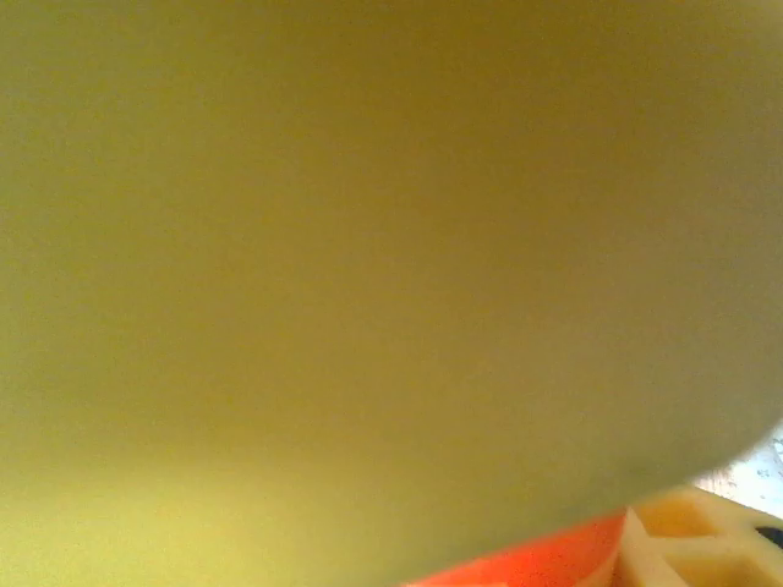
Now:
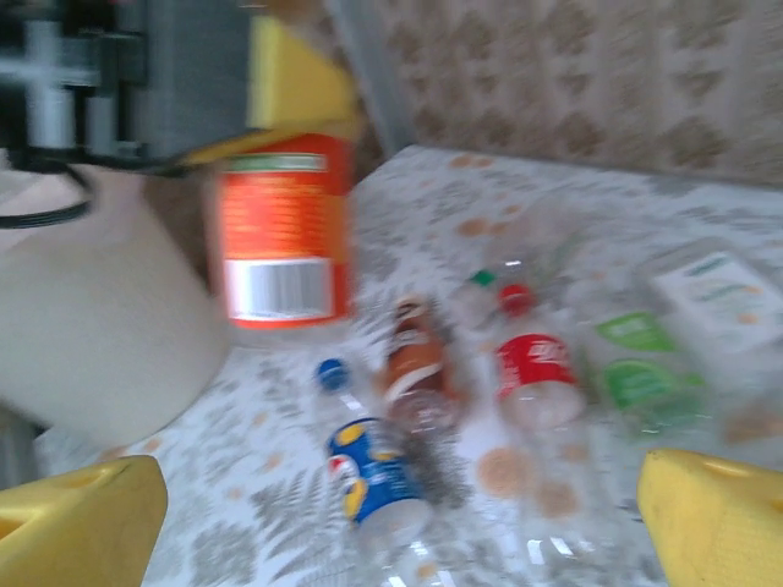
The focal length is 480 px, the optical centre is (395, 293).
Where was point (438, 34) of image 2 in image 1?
out of view
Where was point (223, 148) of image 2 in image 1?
moved
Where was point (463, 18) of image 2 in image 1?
out of view
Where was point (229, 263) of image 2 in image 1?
moved
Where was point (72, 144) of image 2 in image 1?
moved
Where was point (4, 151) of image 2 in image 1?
moved
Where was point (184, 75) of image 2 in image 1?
out of view
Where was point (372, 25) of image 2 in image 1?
out of view
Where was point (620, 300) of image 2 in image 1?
out of view
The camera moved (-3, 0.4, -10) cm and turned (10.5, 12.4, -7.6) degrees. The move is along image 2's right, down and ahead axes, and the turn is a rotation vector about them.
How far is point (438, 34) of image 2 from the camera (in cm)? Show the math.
Match in image 1: out of view, so can't triangulate
Depth by eye ≈ 69.1 cm
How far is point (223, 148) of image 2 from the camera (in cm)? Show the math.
Match in image 1: it moved, so can't triangulate
Depth by eye ≈ 16.4 cm
